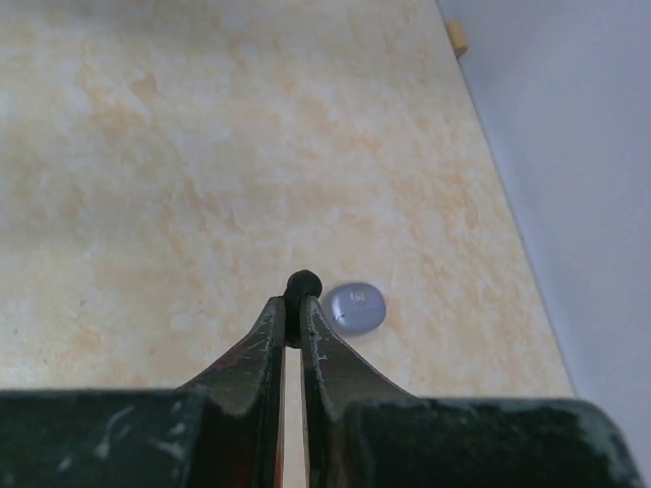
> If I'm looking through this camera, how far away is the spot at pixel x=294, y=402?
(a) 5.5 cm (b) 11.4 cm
(b) 11.4 cm
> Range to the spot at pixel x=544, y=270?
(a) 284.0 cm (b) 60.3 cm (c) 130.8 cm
(b) 60.3 cm
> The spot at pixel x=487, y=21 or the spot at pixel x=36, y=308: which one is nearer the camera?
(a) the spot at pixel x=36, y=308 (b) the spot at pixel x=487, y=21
(a) the spot at pixel x=36, y=308
